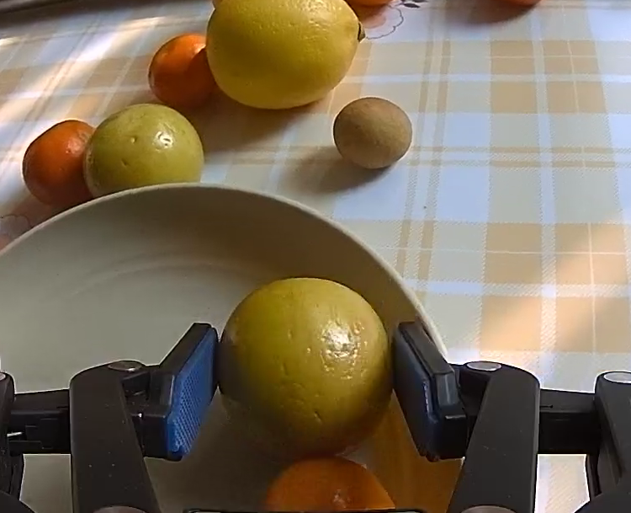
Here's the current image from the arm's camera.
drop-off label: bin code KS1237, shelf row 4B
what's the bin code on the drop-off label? the bin code is KS1237.
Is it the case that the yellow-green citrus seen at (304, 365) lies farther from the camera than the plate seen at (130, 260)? no
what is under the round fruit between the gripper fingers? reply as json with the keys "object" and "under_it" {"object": "round green fruit", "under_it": "plate"}
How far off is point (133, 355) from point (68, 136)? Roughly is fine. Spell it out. one hundred millimetres
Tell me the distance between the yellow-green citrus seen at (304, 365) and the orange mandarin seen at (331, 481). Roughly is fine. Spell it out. twenty-five millimetres
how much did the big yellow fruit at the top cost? can't tell from a photo
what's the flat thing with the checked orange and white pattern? it's a tablecloth.
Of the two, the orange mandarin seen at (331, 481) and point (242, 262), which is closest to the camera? the orange mandarin seen at (331, 481)
